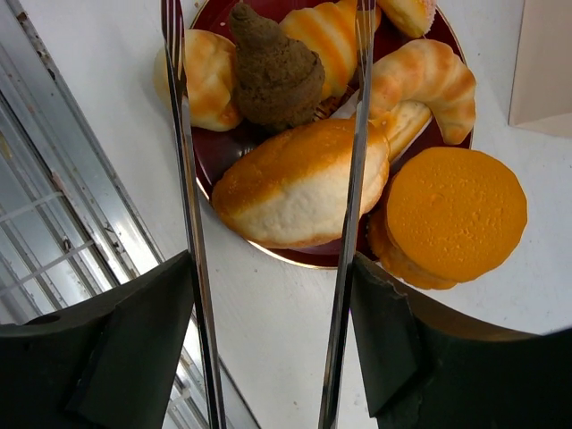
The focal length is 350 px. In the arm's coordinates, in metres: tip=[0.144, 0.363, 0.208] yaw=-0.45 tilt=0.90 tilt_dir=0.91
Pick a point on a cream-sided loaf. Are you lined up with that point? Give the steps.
Cream-sided loaf: pixel (282, 196)
Spot straight below the gripper: (227, 234)
Error right in the picture ≈ 0.030 m
Error up in the picture ≈ 0.032 m
Picture right, in the arm's axes = (cos(yaw), sin(yaw)) = (cos(-0.45), sin(-0.45)) = (0.900, -0.435)
Picture up, in the arm's axes = (-sin(yaw), cos(yaw)) = (0.435, 0.900)
Move = error right × picture right + error up × picture up = 0.030 × (0.900, -0.435) + 0.032 × (0.435, 0.900) = (0.041, 0.016) m
Goal = tip + move = (0.144, 0.363) + (0.041, 0.016) = (0.185, 0.379) m
Length of the move = √(0.041² + 0.016²) = 0.044 m
Lined up (within 0.02 m)? 0.044 ≥ 0.02, so no
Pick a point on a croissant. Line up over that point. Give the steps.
Croissant: pixel (424, 71)
Spot straight below the gripper: (227, 234)
Error right in the picture ≈ 0.147 m
Error up in the picture ≈ 0.135 m
Picture right, in the arm's axes = (cos(yaw), sin(yaw)) = (cos(-0.45), sin(-0.45)) = (0.900, -0.435)
Picture up, in the arm's axes = (-sin(yaw), cos(yaw)) = (0.435, 0.900)
Move = error right × picture right + error up × picture up = 0.147 × (0.900, -0.435) + 0.135 × (0.435, 0.900) = (0.191, 0.058) m
Goal = tip + move = (0.144, 0.363) + (0.191, 0.058) = (0.335, 0.421) m
Length of the move = √(0.191² + 0.058²) = 0.200 m
Lined up to begin with (within 0.02 m)? 0.200 ≥ 0.02, so no
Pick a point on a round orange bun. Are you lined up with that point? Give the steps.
Round orange bun: pixel (451, 222)
Spot straight below the gripper: (227, 234)
Error right in the picture ≈ 0.170 m
Error up in the picture ≈ 0.013 m
Picture right, in the arm's axes = (cos(yaw), sin(yaw)) = (cos(-0.45), sin(-0.45)) = (0.900, -0.435)
Picture up, in the arm's axes = (-sin(yaw), cos(yaw)) = (0.435, 0.900)
Move = error right × picture right + error up × picture up = 0.170 × (0.900, -0.435) + 0.013 × (0.435, 0.900) = (0.159, -0.062) m
Goal = tip + move = (0.144, 0.363) + (0.159, -0.062) = (0.303, 0.301) m
Length of the move = √(0.159² + (-0.062)²) = 0.171 m
Lined up (within 0.02 m)? 0.171 ≥ 0.02, so no
